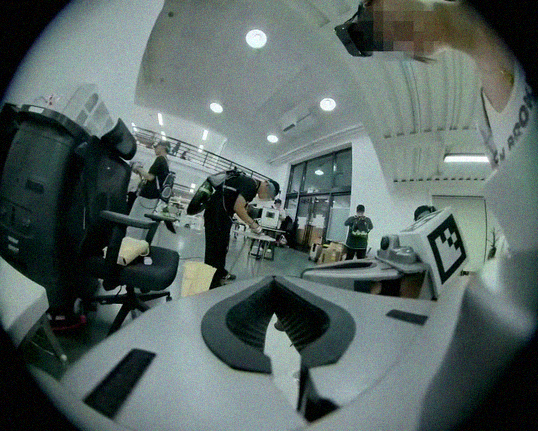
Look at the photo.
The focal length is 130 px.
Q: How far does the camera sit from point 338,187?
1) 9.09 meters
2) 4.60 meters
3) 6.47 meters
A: 2
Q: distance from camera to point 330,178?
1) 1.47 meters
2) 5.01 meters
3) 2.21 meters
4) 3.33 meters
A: 2
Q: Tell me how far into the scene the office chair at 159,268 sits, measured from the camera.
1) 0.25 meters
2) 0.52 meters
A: 2
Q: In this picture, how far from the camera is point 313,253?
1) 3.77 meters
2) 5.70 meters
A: 1
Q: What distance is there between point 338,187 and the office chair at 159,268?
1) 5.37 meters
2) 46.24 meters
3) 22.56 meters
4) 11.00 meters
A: 1
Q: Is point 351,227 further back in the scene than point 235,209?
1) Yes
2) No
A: 1
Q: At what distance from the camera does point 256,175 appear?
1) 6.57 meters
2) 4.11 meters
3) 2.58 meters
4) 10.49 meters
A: 1
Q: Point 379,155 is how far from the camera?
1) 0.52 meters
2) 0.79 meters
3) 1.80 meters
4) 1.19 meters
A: 3
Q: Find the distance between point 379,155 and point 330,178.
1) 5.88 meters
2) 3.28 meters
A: 2
